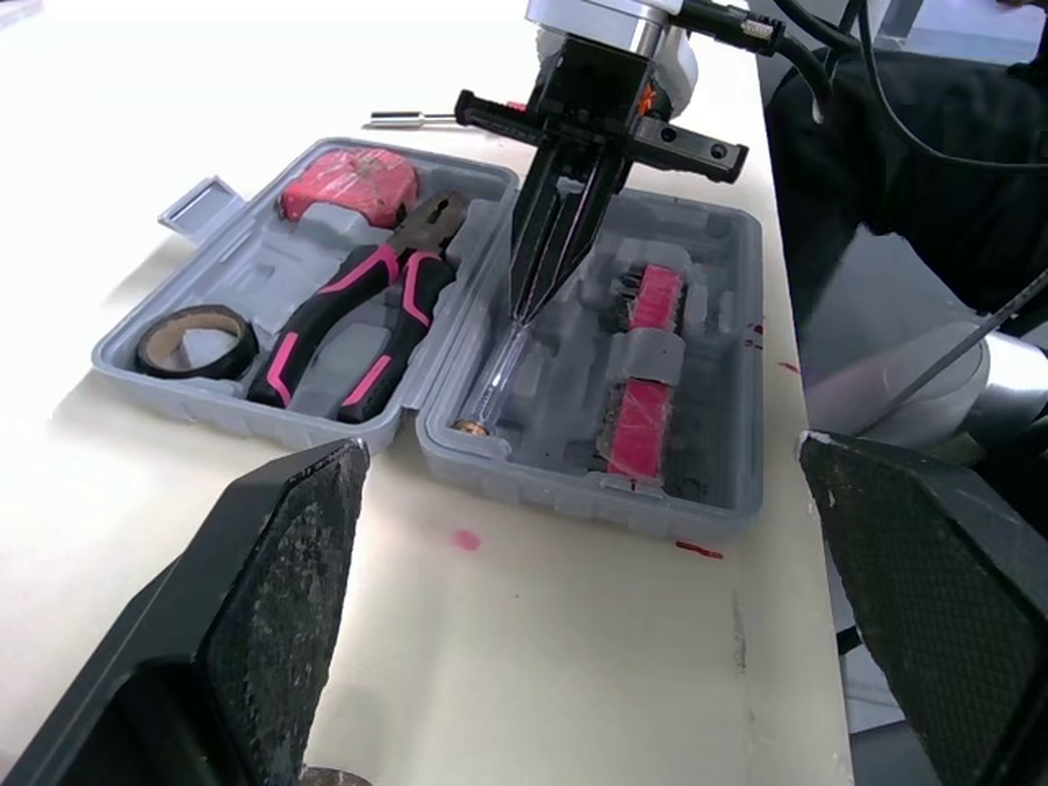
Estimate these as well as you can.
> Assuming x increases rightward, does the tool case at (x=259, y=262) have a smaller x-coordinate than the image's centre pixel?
yes
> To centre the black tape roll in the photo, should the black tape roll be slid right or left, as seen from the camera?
right
